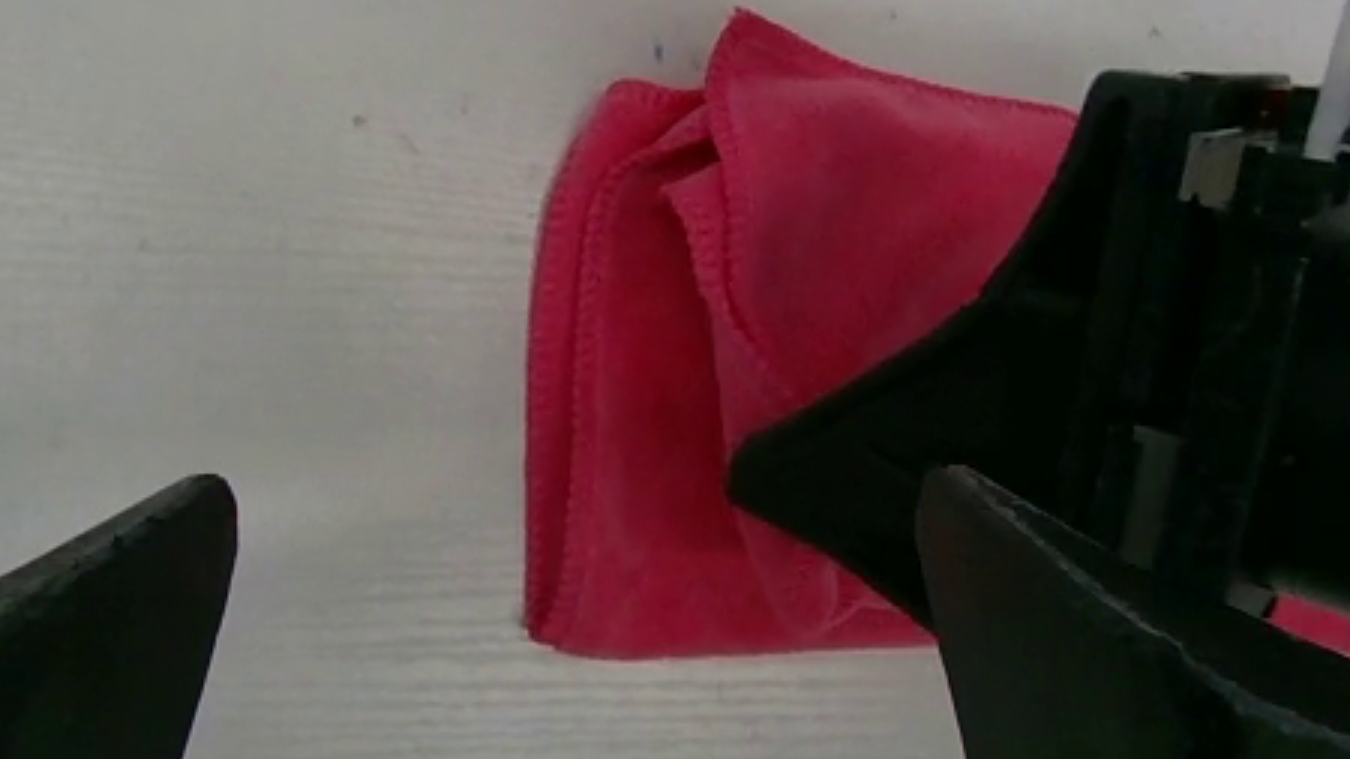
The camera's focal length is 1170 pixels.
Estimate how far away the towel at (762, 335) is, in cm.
29.5
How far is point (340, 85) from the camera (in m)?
0.274
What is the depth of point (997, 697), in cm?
11.8
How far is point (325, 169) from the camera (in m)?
0.272
